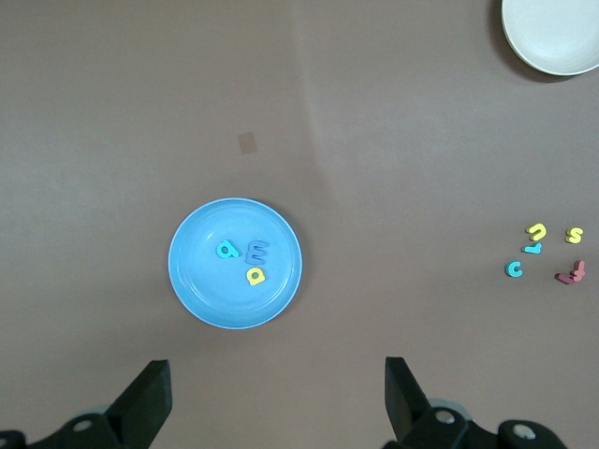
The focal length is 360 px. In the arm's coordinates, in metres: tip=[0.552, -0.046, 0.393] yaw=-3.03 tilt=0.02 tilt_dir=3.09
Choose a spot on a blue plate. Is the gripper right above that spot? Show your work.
Blue plate: at (234, 254)
Spot straight below the gripper: (290, 246)
Gap right in the picture ≈ -0.086 m
Gap up in the picture ≈ -0.012 m
Picture right, in the arm's axes = (cos(yaw), sin(yaw)) = (cos(-3.03), sin(-3.03)) = (-0.994, -0.111)
Picture up, in the arm's axes = (-sin(yaw), cos(yaw)) = (0.111, -0.994)
Move = gap right × picture right + gap up × picture up = -0.086 × (-0.994, -0.111) + (-0.012) × (0.111, -0.994) = (0.084, 0.021) m
Target = tip + move = (0.552, -0.046) + (0.084, 0.021) = (0.636, -0.025) m
Distance to move = √(0.084² + 0.021²) = 0.087 m
Lined up (within 0.02 m)? 0.087 ≥ 0.02, so no
